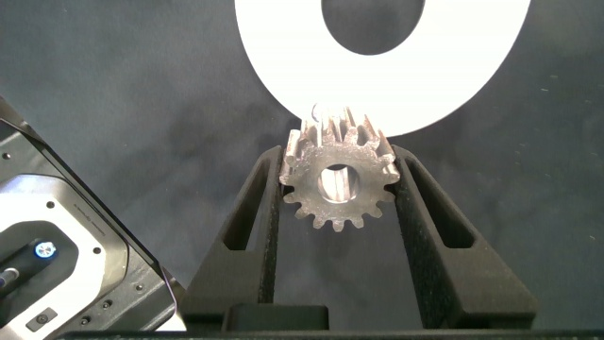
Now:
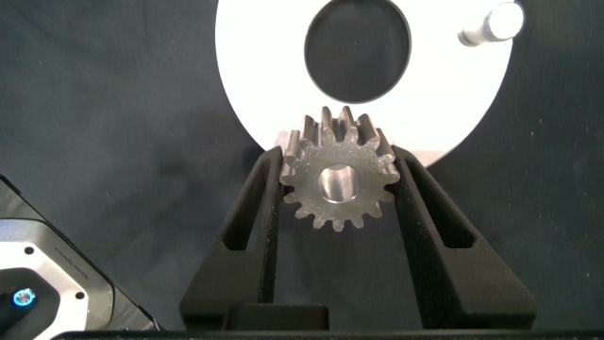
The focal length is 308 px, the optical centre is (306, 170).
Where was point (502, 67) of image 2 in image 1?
[518, 18]
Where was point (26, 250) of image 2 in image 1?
[48, 204]
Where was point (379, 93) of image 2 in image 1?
[391, 47]
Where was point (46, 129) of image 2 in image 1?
[69, 79]
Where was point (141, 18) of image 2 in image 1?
out of view
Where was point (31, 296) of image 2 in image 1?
[52, 249]
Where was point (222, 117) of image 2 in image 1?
[238, 68]
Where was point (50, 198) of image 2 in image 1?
[72, 148]
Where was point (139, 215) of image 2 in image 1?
[155, 166]
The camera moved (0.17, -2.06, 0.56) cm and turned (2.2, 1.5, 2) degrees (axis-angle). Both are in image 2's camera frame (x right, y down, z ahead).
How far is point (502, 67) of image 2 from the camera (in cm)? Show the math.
Same point in image 1: (518, 18)
Lens distortion: small
Corrected for the turn = (518, 18) rotated by (-2.2, -1.5, -2) degrees = (498, 28)
Parallax in y = 28 - 67 = -39 px
Pixels from centre = 28 - 170 = -142 px
Depth = (focal length · move down - pixels from centre · move ahead) / parallax = (308 · (-2.06) - (-142) · 0.56) / (-39) = (-634.48 - (-79.52)) / (-39) = -554.96 / (-39) = 14.2 cm
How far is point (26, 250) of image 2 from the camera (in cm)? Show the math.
Same point in image 1: (48, 204)
Lens distortion: small
Corrected for the turn = (48, 204) rotated by (-2.2, -1.5, -2) degrees = (34, 226)
Parallax in y = 226 - 250 = -24 px
Pixels from centre = 226 - 170 = 56 px
Depth = (focal length · move down - pixels from centre · move ahead) / parallax = (308 · (-2.06) - 56 · 0.56) / (-24) = (-634.48 - 31.36) / (-24) = -665.84 / (-24) = 27.7 cm
